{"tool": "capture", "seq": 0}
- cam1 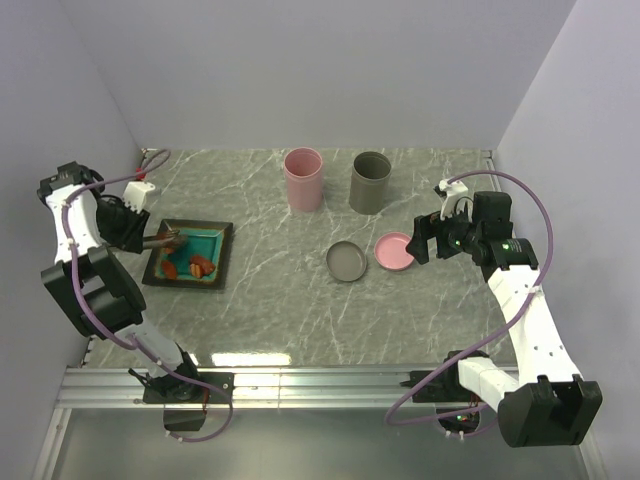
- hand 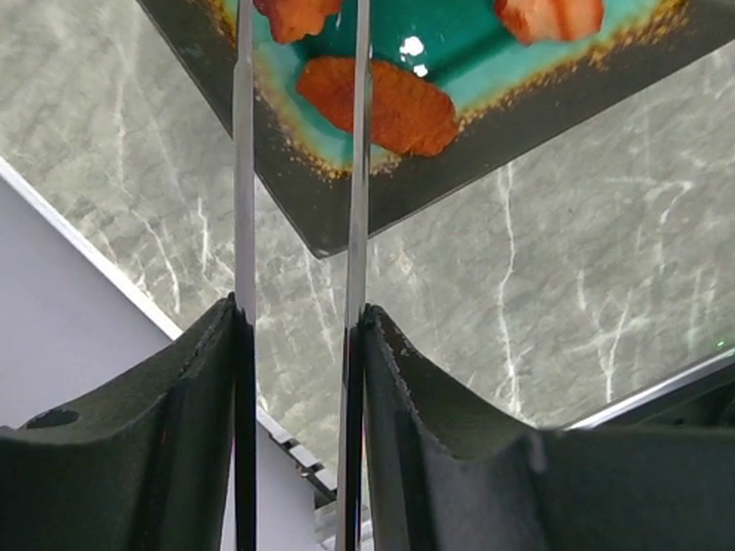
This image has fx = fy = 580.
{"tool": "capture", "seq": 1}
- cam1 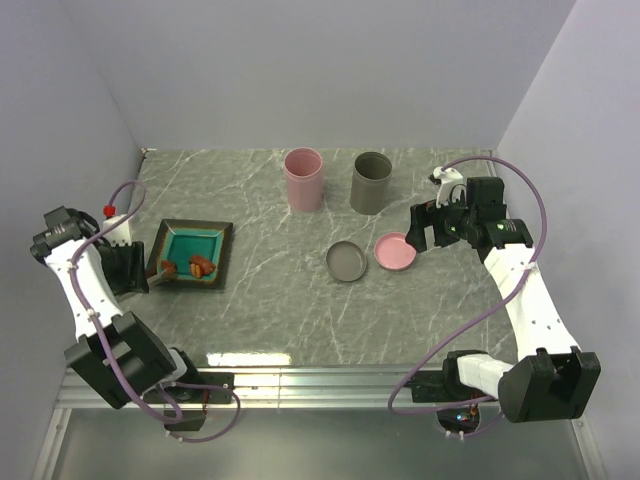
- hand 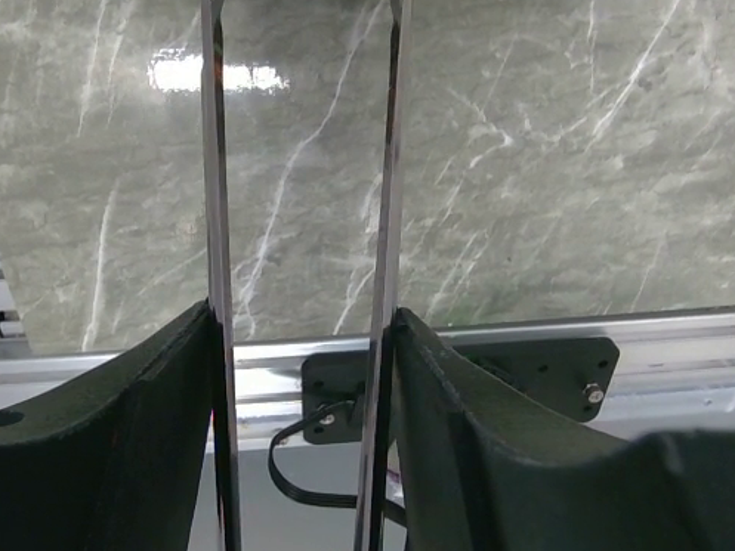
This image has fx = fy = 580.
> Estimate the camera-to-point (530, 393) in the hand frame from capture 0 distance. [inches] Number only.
14.3
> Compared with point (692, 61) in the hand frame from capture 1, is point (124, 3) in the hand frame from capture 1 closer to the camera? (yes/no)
Yes.
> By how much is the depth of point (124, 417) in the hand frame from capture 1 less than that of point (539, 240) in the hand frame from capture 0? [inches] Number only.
8.9
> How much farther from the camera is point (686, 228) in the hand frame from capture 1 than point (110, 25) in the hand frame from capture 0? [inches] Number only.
4.5
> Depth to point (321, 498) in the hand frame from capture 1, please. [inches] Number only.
14.1
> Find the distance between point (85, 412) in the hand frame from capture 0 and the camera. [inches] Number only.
3.0
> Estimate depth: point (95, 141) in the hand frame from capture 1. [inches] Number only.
10.1
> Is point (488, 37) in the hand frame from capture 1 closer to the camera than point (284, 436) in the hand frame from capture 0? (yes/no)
Yes.
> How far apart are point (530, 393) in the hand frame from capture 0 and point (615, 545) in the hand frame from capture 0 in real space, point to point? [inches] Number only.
13.7
